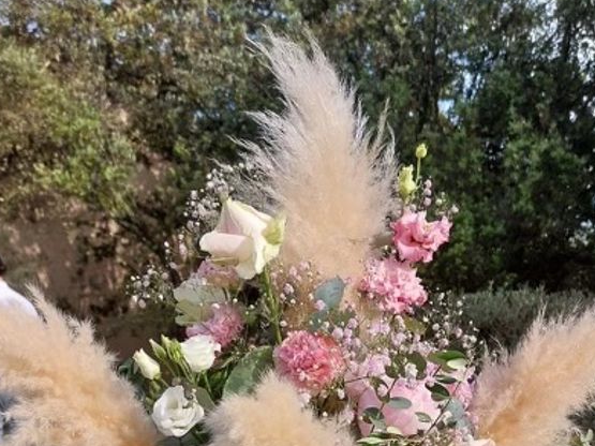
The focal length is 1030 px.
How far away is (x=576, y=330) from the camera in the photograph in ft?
4.29

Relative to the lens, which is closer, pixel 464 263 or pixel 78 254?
pixel 464 263

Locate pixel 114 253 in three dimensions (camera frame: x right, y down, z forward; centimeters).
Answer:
(-210, 35, 1174)

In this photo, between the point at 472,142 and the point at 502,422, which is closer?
the point at 502,422

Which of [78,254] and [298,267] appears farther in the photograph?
[78,254]

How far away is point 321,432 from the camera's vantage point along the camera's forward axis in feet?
3.80

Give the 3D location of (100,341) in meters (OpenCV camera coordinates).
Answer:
(-0.25, 0.15, 1.32)

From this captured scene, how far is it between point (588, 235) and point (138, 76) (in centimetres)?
475

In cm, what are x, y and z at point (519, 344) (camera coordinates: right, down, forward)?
(30, 16, 138)

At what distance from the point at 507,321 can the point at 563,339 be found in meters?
4.87

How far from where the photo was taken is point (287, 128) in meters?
1.42

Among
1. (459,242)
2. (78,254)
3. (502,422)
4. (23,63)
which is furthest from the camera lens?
(78,254)

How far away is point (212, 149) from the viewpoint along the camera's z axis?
9.59 metres

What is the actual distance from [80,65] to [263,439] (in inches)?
385

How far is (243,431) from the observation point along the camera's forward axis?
3.59ft

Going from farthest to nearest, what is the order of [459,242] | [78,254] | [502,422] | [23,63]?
[78,254]
[23,63]
[459,242]
[502,422]

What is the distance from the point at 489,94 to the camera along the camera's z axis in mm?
8592

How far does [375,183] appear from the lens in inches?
57.0

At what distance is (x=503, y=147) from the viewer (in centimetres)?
868

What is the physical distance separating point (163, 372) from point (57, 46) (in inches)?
375

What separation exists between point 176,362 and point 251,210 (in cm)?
22

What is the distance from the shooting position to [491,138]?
8.75 metres

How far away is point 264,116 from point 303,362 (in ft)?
1.24
